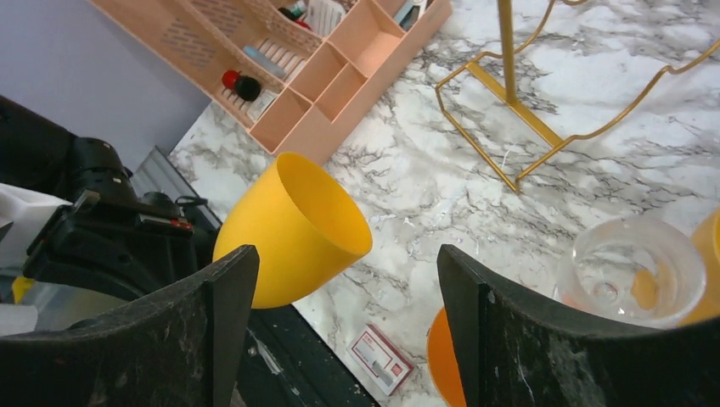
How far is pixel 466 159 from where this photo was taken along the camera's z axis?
1.457 ft

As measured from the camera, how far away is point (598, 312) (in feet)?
0.649

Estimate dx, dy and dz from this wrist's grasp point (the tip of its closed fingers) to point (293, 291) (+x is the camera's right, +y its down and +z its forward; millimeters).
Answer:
(-36, 33, 74)

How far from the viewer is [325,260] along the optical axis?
210 millimetres

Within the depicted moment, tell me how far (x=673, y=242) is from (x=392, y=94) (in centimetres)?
39.6

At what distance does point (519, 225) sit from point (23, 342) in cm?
40.6

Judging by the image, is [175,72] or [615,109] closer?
[615,109]

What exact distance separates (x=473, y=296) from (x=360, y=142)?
1.421 feet

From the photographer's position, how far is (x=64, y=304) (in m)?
0.686

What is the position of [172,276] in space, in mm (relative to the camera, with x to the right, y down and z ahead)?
(-157, 59, 303)

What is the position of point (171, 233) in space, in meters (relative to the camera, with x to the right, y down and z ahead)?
(-0.165, 0.024, 0.317)

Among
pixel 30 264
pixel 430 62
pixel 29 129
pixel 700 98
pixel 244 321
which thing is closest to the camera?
pixel 244 321

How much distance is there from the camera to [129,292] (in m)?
0.282

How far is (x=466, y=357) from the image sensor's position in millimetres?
111

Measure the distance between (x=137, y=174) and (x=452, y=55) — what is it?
628 mm

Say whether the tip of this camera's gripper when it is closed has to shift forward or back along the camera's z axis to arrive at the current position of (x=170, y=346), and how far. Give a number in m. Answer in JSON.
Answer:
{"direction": "back", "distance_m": 0.067}

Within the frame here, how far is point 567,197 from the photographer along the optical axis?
1.252 ft

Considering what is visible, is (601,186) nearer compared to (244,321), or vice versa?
(244,321)

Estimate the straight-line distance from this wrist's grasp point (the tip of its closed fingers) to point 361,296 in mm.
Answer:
305

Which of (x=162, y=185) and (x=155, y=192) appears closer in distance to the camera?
(x=155, y=192)

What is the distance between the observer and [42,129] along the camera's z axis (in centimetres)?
29.9

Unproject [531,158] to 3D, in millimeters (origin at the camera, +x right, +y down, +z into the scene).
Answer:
(191, -53, 411)

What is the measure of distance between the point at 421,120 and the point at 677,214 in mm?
288

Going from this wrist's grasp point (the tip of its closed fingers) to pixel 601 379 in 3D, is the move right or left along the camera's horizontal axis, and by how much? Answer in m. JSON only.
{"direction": "right", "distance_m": 0.040}

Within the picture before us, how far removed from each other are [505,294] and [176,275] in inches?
11.49

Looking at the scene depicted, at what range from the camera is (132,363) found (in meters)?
0.068

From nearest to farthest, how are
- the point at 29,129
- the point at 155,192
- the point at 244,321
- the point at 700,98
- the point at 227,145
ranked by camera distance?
the point at 244,321
the point at 29,129
the point at 700,98
the point at 155,192
the point at 227,145
